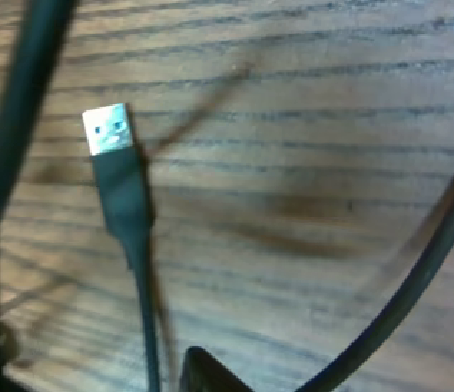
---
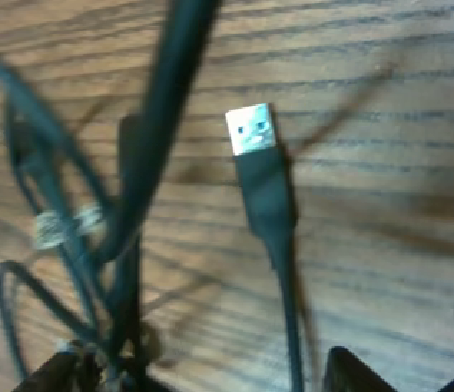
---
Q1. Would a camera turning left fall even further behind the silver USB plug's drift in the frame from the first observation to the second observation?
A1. yes

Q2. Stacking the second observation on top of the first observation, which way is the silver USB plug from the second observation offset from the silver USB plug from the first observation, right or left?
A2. right

